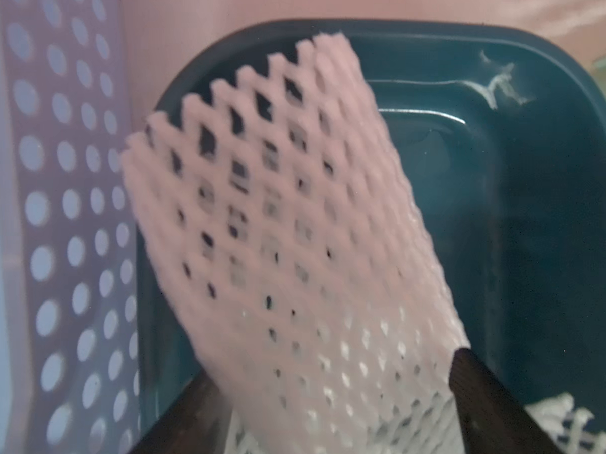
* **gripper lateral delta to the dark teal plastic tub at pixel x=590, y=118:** Right 0.089 m.
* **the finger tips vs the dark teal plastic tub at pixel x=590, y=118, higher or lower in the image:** Lower.
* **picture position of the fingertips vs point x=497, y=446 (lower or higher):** Higher.
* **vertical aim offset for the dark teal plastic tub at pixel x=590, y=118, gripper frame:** Up 0.052 m.
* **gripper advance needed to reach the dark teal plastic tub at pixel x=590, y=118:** 0.055 m.
